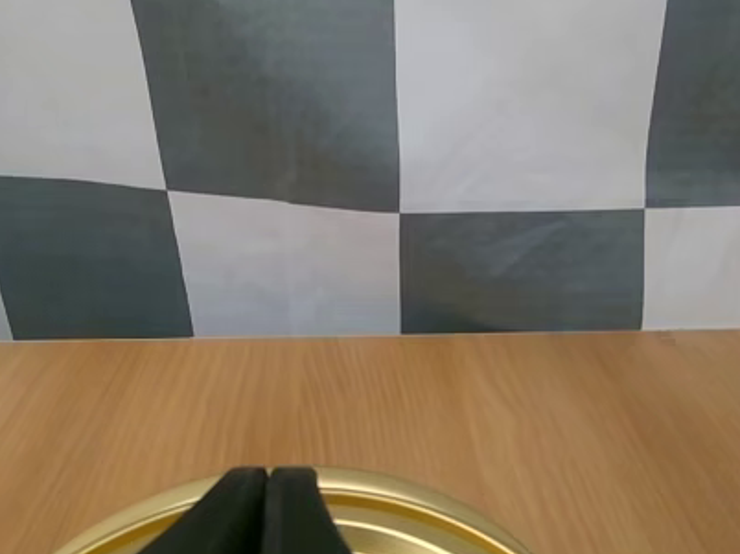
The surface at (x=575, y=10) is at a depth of 43 cm.
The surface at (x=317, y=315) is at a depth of 48 cm.
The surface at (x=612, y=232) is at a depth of 46 cm.
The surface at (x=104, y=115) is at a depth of 46 cm.
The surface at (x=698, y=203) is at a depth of 46 cm.
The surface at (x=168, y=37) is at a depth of 44 cm.
